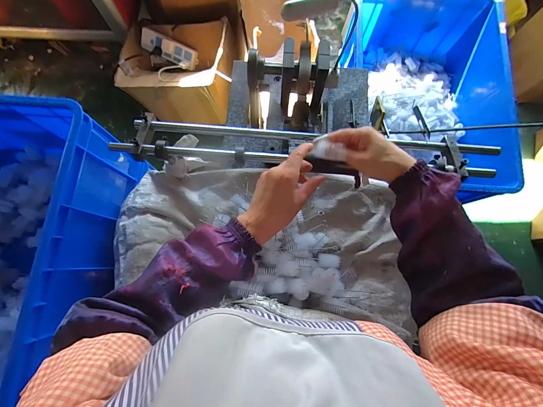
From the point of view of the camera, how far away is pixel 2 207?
0.658 meters

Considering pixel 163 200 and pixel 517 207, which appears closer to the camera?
pixel 163 200

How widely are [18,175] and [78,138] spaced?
35.3cm

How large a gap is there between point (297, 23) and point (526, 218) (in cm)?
122.1

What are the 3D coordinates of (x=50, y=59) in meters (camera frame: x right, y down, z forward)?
(-1.155, -0.754, 1.435)

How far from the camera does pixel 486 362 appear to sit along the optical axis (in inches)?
10.01

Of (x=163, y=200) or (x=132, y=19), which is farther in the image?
(x=132, y=19)

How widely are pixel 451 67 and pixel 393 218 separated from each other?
89.2 cm

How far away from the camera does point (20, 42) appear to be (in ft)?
4.534

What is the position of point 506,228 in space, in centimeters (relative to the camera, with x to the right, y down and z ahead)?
(98.5, 10.7, 115.4)

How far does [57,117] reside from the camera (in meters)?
0.535

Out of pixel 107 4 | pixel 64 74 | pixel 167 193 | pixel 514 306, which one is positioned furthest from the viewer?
pixel 64 74

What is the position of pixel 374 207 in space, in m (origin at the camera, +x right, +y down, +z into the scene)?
(0.206, 0.007, 0.549)

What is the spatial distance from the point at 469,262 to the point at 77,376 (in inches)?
15.53

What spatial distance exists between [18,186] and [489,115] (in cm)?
125.6

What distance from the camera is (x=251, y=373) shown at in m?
0.181

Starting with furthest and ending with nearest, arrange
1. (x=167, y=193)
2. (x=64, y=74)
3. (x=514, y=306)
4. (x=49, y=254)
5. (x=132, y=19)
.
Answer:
(x=64, y=74) → (x=132, y=19) → (x=167, y=193) → (x=49, y=254) → (x=514, y=306)

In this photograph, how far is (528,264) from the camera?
3.819 ft

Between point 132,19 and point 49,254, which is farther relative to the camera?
point 132,19

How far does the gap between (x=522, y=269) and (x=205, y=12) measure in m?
1.726

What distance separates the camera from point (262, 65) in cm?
50.7

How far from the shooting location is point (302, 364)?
0.662 feet

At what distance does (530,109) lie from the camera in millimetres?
1239
